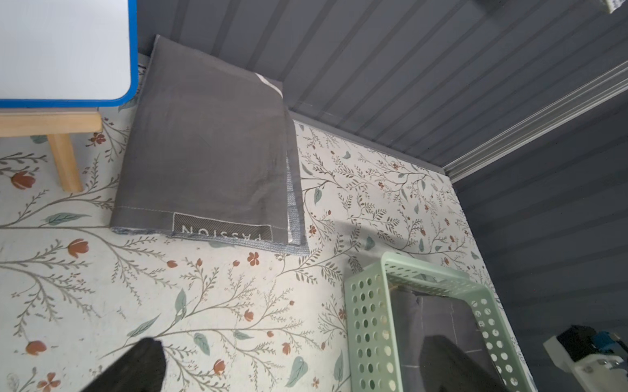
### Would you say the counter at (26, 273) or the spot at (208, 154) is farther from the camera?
The spot at (208, 154)

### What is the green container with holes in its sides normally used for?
Storing and carrying small items.

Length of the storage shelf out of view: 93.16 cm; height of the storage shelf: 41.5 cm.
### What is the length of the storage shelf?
93.16 cm

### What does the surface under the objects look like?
It is a white surface with a printed pattern of flowers, leaves and branches.

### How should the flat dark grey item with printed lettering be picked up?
Pinch an edge and lift gently.

